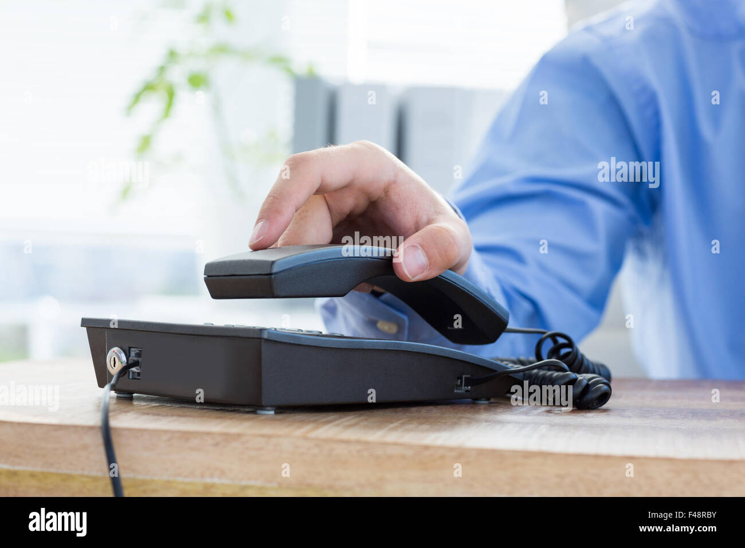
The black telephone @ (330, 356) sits 21.1 inches from the camera.
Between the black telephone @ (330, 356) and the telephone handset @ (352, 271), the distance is 2.5 inches.
